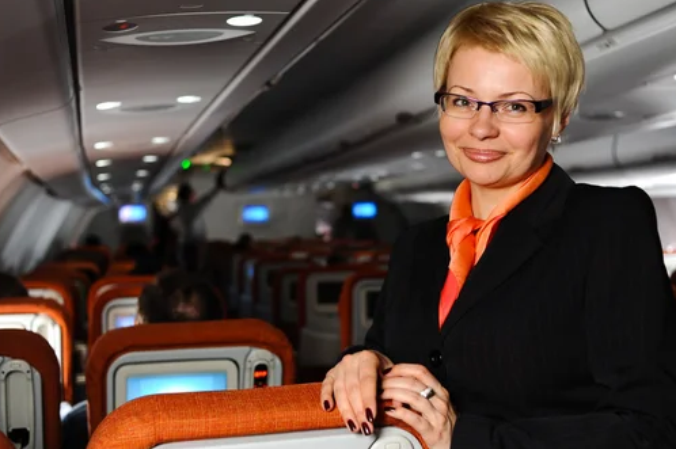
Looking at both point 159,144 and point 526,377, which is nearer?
point 526,377

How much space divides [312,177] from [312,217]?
12427 mm

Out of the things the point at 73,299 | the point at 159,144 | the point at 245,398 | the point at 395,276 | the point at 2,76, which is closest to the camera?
the point at 245,398

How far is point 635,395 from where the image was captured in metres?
1.67

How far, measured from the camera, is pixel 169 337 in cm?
376

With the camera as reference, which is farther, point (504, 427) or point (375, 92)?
point (375, 92)

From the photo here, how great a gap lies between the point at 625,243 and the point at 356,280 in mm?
5364

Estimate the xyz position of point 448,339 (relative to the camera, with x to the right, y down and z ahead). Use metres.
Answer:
(0.19, 0.20, 1.86)

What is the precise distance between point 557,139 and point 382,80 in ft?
22.3

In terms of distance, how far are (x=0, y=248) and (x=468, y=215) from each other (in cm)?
1171

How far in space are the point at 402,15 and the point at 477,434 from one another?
237 inches

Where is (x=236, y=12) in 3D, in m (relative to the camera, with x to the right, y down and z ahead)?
(-0.38, -0.81, 4.07)

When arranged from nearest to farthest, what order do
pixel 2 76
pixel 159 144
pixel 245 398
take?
pixel 245 398 < pixel 2 76 < pixel 159 144

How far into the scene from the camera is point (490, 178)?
1907mm

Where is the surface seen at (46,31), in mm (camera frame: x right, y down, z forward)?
(-1034, -685, 3797)

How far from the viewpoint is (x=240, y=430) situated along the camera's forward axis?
1.62 m

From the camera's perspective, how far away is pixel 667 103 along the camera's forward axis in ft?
23.0

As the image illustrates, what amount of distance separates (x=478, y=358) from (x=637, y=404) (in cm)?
28

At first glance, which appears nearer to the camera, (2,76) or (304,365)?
(2,76)

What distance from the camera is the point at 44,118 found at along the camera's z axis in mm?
6645

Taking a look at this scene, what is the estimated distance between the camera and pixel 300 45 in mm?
5001

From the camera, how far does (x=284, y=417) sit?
165 centimetres

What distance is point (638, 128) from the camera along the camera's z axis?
8562mm
